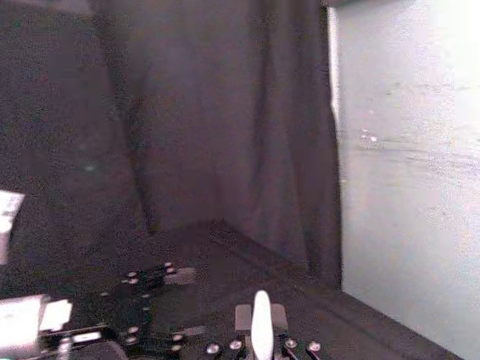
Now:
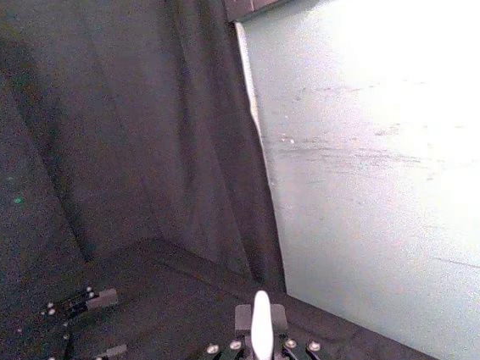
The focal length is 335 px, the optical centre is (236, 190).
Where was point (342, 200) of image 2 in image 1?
[422, 207]
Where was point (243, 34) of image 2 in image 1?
[336, 19]
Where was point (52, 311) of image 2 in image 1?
[133, 280]
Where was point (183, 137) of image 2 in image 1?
[258, 123]
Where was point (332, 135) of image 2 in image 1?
[422, 137]
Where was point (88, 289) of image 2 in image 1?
[167, 264]
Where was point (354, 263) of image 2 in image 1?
[425, 277]
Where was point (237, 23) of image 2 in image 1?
[331, 8]
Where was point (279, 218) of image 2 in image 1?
[345, 218]
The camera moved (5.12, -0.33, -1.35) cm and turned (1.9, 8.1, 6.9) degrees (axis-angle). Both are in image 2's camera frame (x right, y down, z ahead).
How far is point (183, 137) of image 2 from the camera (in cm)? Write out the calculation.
Same point in image 1: (258, 123)
Lens distortion: small
Corrected for the turn = (258, 123) rotated by (-1.9, -8.1, -6.9) degrees = (203, 135)
Shift in x = 203 - 183 = 20 px
Pixels from centre = 203 - 236 = -33 px
Depth = (focal length * move right - pixels from centre * move ahead) / shift = (335 * 5.12 - (-33) * (-1.35)) / 20 = (1715.2 - 44.55) / 20 = 1670.65 / 20 = 83.5 cm
